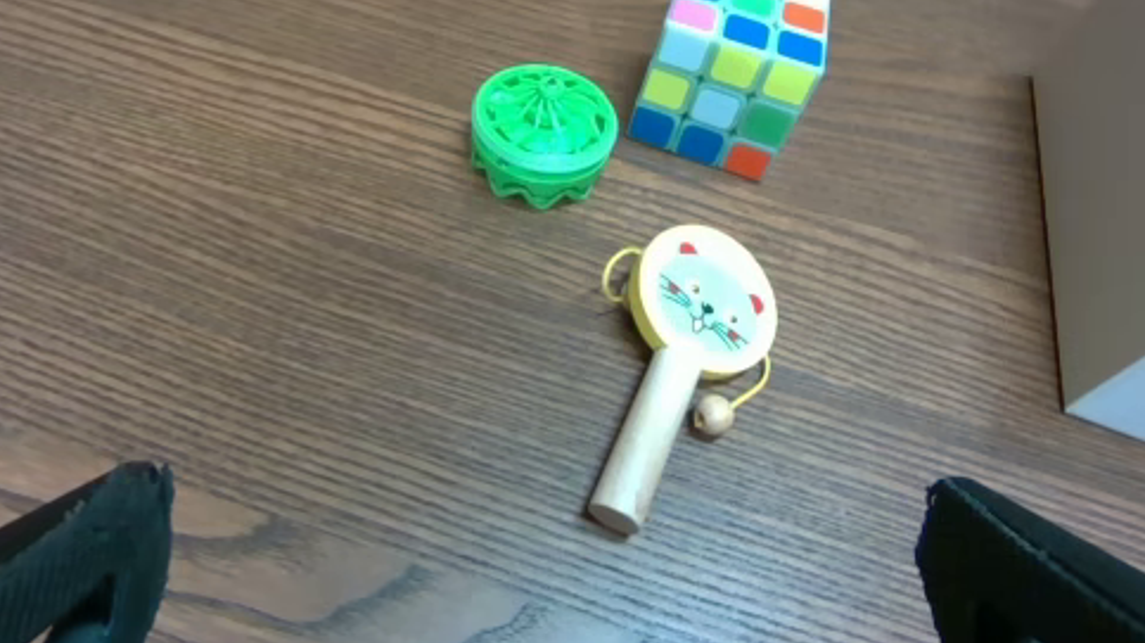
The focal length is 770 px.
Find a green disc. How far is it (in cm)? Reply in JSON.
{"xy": [546, 131], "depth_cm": 26.5}
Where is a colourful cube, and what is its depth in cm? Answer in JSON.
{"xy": [736, 58], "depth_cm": 26.0}
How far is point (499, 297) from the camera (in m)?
0.248
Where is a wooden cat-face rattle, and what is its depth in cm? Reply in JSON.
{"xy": [686, 347], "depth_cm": 23.0}
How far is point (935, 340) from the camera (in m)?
0.264
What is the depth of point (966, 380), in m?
0.255
